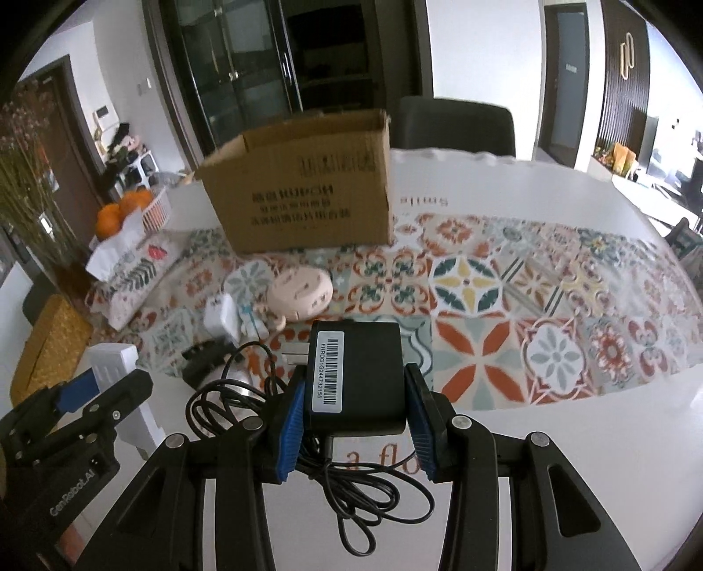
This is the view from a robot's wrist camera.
Operator: By what amount is the cardboard box seen at column 308, row 193 deeper than point column 434, row 475 in cm? Tell me briefly.
Robot: Around 22.6 cm deeper.
Operator: By what amount is point column 144, row 193 deeper than the black power adapter seen at column 355, row 373 in cm? Tell me briefly.
Robot: Around 40.7 cm deeper.
Operator: By what amount is point column 167, row 141 deeper than point column 541, row 256 in cm? Tell me briefly.
Robot: Around 96.3 cm deeper.
Operator: By what amount is point column 555, row 144 deeper than point column 201, row 213 in cm? Tell me briefly.
Robot: Around 185.5 cm deeper.
Operator: Quick sanity check: the patterned cloth seen at column 505, row 281 more than 63 cm out from the camera? Reply YES or NO.
Robot: NO
Operator: Camera distance of point column 163, row 176 in cm? Tell me briefly.
Robot: Close to 136.5 cm.
Operator: How far is point column 434, row 475 from the cardboard box seen at column 308, row 193 in cm? Tell me briefly.
Robot: 29.7 cm or so.
